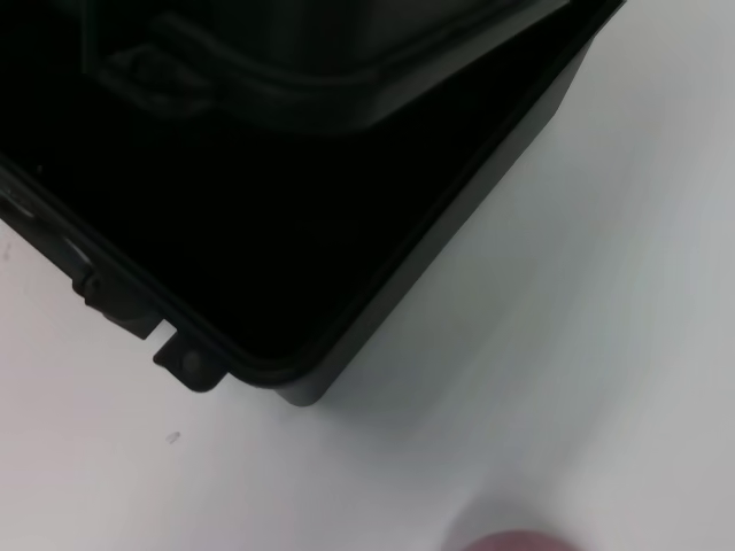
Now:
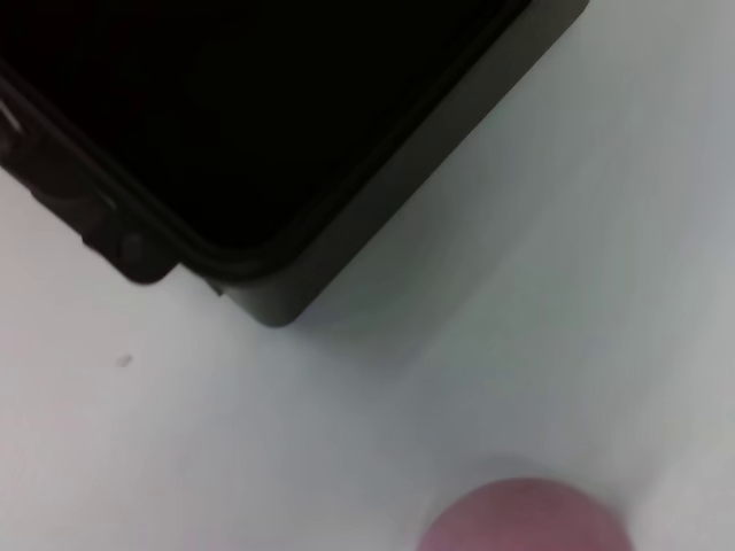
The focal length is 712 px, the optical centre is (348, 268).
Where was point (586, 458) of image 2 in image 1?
[575, 507]
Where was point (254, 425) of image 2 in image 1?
[285, 489]
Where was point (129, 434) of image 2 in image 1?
[179, 501]
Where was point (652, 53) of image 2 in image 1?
[615, 149]
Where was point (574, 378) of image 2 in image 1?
[561, 437]
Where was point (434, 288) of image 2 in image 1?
[436, 362]
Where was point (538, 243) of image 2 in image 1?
[524, 319]
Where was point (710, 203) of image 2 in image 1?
[672, 278]
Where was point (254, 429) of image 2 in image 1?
[286, 493]
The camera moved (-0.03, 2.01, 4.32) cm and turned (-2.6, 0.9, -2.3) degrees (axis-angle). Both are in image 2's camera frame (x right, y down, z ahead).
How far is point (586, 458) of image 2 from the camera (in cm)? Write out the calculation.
In image 1: (575, 507)
Lens distortion: small
Corrected for the turn = (575, 507) rotated by (2.6, -0.9, 2.3) degrees = (551, 479)
Parallax in x = 551 - 586 = -35 px
Pixels from centre = 551 - 348 = 203 px
Depth = (focal length * move right - pixels from centre * move ahead) / parallax = (712 * (-0.03) - 203 * 4.32) / (-35) = (-21.36 - 876.96) / (-35) = -898.32 / (-35) = 25.7 cm
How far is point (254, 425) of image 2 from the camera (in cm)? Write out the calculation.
In image 1: (285, 489)
Lens distortion: small
Corrected for the turn = (285, 489) rotated by (2.6, -0.9, 2.3) degrees = (267, 451)
Parallax in y = 451 - 425 = 26 px
Pixels from centre = 451 - 268 = 183 px
Depth = (focal length * move down - pixels from centre * move ahead) / parallax = (712 * 2.01 - 183 * 4.32) / 26 = (1431.12 - 790.56) / 26 = 640.56 / 26 = 24.6 cm
